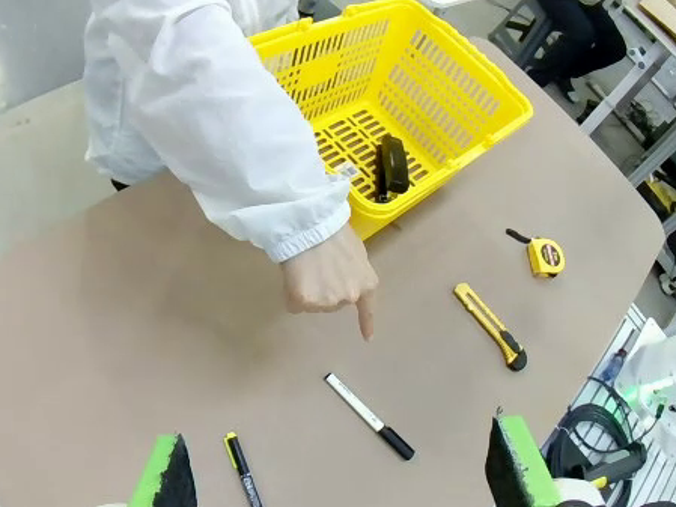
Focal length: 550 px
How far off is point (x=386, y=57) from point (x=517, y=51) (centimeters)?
234.3
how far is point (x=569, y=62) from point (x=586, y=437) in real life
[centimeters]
218.8
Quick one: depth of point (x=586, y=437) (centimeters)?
86.7
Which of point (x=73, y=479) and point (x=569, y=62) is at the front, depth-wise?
point (x=73, y=479)
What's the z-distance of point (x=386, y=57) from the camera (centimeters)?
78.3
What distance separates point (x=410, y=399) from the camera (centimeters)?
63.7
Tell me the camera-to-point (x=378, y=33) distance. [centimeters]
73.4
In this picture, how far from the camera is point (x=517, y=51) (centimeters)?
277.4
